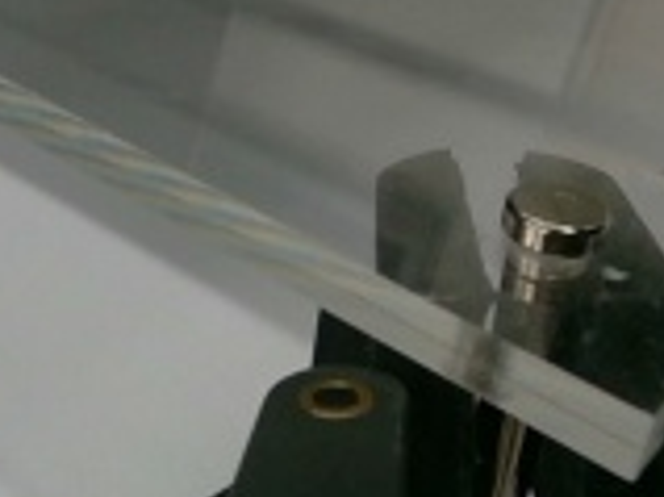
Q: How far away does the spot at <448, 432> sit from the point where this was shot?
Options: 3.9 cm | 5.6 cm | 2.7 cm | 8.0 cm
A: 8.0 cm
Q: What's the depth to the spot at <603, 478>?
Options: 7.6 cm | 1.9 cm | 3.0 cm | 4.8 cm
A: 7.6 cm
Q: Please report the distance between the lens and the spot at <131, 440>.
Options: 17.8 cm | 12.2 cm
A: 17.8 cm
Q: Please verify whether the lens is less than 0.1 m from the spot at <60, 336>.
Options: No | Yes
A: No
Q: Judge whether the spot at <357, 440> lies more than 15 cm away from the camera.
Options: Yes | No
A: No
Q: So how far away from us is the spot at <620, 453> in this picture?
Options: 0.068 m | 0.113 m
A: 0.068 m
